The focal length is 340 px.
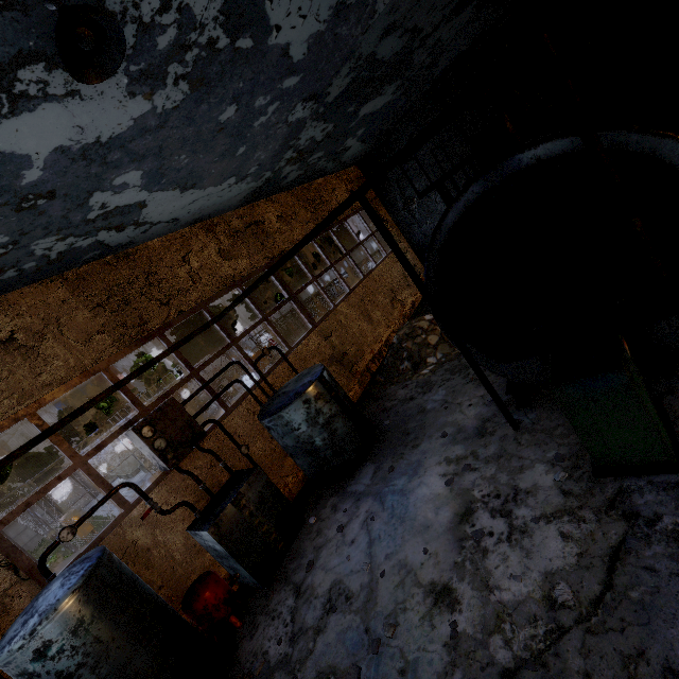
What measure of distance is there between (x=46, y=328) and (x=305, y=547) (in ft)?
20.6

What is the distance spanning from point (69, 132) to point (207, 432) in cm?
568

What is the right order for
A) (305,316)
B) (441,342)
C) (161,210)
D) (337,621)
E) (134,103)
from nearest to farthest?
(134,103), (337,621), (161,210), (441,342), (305,316)

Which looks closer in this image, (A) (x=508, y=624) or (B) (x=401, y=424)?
(A) (x=508, y=624)

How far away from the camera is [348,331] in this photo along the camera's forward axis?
38.7ft

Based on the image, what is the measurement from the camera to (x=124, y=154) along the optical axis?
4820 millimetres

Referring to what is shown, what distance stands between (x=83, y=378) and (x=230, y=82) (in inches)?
222

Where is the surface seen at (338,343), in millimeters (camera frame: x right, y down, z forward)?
(-18, 123, 11266)

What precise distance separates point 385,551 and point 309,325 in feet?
22.5

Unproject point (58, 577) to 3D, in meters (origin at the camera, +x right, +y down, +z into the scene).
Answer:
(-3.87, 3.28, 4.68)

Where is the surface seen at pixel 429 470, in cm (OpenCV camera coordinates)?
(161, 235, 610)

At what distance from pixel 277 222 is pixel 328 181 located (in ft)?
14.3

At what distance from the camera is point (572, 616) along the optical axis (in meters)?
3.21

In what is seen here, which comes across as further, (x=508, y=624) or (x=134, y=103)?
(x=134, y=103)

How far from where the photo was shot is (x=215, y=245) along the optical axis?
9.28 meters

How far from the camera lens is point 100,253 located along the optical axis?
22.7 feet

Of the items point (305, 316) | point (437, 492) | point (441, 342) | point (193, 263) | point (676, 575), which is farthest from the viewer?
point (305, 316)

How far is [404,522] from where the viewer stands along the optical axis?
17.9ft

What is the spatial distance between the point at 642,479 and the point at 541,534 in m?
1.27

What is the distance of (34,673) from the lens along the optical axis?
396 cm

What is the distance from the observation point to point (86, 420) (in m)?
34.7

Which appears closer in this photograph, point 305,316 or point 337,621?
point 337,621

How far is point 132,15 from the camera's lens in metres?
3.20
